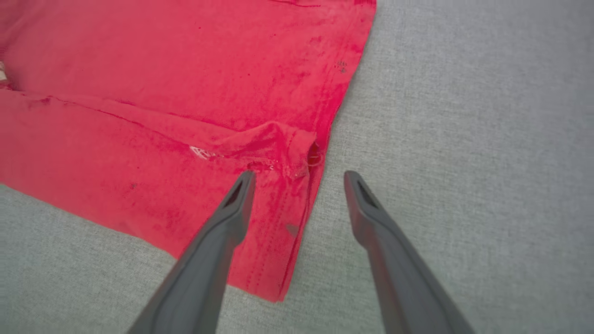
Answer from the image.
Seen from the camera, the surface at [494, 233] lies at a depth of 13.4 centimetres.
When the surface at [97, 105] and the surface at [134, 254] are compared by camera distance, the farther is the surface at [97, 105].
The camera sees the surface at [482, 63] at a depth of 17.1 centimetres.
The distance of the surface at [183, 163] from the surface at [116, 64] is about 12.0 centimetres.
Comparing how far the surface at [116, 64] and the surface at [183, 163] are from the camera, the farther is the surface at [116, 64].
Looking through the camera, the surface at [171, 192] is about 15.2 centimetres away.
